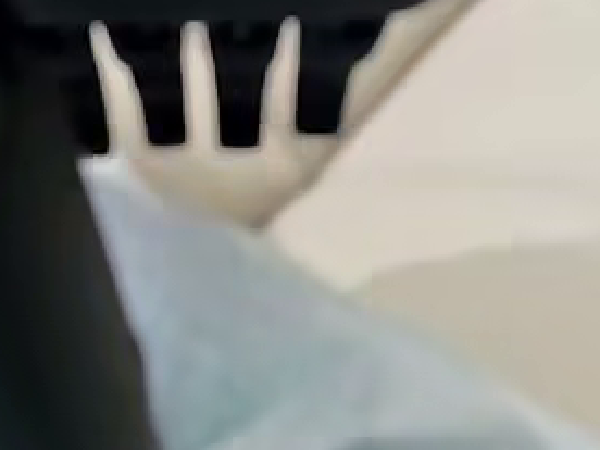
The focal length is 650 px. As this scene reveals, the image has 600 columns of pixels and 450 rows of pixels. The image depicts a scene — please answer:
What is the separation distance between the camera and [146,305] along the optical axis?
16.5cm

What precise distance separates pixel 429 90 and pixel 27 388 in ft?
1.27

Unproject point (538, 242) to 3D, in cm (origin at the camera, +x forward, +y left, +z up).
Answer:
(29.5, -10.0, -0.6)

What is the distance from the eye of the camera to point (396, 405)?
154 mm

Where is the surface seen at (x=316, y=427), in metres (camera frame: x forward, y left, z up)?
(0.146, -0.003, -0.042)

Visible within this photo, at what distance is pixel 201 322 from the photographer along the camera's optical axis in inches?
6.37

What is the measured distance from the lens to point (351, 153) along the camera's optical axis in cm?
42.1

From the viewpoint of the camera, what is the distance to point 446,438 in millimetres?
152

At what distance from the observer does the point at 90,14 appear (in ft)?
0.22

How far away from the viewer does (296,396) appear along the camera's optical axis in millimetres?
150

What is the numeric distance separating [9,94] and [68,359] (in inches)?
1.29

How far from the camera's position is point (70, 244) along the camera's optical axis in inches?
3.08

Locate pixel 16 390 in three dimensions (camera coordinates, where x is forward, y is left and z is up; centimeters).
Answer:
(7.3, 3.2, -1.8)

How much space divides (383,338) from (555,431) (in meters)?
0.04

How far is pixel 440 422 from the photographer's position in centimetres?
15.4
